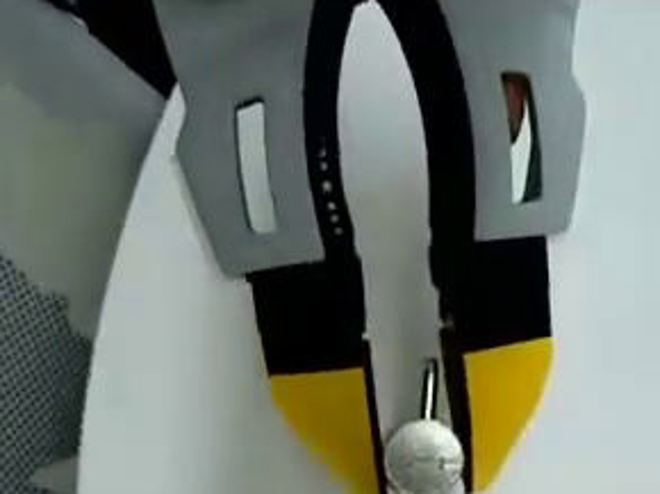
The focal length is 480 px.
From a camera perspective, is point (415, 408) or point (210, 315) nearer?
point (415, 408)

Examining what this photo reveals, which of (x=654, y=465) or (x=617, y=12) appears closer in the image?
(x=654, y=465)

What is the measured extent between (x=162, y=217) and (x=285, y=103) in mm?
150

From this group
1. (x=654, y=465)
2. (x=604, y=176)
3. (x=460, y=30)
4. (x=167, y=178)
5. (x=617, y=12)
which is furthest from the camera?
(x=617, y=12)

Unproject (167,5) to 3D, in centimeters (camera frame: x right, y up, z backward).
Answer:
(-3.1, 4.5, -7.8)

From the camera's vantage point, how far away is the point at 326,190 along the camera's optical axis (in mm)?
94

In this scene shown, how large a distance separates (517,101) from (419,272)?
4.40 inches

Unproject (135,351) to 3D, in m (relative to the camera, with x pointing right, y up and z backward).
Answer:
(-0.084, -0.042, -0.191)

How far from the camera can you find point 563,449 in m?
0.153

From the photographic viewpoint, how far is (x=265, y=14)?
0.079m

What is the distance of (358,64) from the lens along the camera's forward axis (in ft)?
0.803

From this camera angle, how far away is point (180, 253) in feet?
0.681

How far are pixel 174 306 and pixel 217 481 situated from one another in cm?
7.4

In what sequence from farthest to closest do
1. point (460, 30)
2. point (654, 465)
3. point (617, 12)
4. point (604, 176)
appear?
point (617, 12) > point (604, 176) > point (654, 465) > point (460, 30)

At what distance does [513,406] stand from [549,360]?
1.3 centimetres

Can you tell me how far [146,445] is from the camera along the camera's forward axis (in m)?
0.173

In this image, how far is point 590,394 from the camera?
0.161 meters

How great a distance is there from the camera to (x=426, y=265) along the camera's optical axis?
192 mm

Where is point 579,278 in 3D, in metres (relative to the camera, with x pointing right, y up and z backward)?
(0.103, -0.011, -0.182)

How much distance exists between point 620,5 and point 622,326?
0.769 ft

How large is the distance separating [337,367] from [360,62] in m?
0.193

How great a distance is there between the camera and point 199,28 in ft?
0.263

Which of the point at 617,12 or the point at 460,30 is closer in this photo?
the point at 460,30
